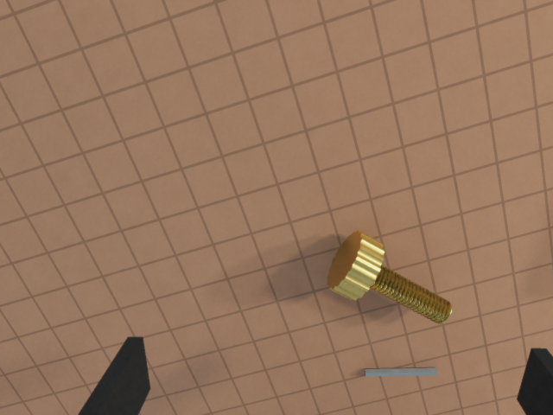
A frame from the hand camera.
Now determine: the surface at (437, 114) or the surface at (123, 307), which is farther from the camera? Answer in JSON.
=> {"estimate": "surface at (123, 307)"}
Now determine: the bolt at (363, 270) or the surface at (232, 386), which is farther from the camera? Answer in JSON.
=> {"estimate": "surface at (232, 386)"}
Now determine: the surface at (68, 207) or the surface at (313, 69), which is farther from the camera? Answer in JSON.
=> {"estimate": "surface at (68, 207)"}
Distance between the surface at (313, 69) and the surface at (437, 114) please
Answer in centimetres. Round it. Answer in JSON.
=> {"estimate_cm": 6}
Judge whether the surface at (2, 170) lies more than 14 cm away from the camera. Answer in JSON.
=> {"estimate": true}
